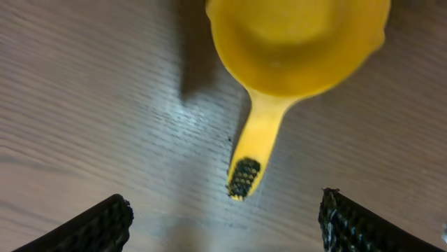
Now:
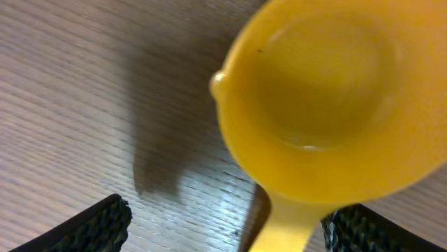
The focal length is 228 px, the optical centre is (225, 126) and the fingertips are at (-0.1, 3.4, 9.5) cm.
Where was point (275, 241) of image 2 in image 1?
[254, 133]
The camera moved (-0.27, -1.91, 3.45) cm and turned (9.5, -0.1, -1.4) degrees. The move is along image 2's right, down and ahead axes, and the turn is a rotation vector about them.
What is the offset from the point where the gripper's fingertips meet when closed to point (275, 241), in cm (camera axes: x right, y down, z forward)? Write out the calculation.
In image 1: (254, 133)
Lens distortion: small
Without the rotation = (254, 133) rotated by (-9.5, 0.1, 1.4) degrees = (254, 172)
Parallax in y = 172 - 241 = -69 px
Pixels from centre = 172 - 126 = 46 px
Depth = (focal length * move down - pixels from centre * move ahead) / parallax = (228 * (-1.91) - 46 * 3.45) / (-69) = (-435.48 - 158.7) / (-69) = -594.18 / (-69) = 8.6 cm
Right of the camera = (x - centre x) * depth / focal length = (275 - 225) * 8.6 / 228 = 1.9 cm
Down from the camera = (y - centre y) * depth / focal length = (241 - 126) * 8.6 / 228 = 4.3 cm
From the fingertips = (right, down, depth) - fingertips = (1.9, 4.3, 8.6) - (-0.1, 3.4, 9.5) = (2.0, 0.9, -0.9) cm
Is that point where the fingertips would close? maybe
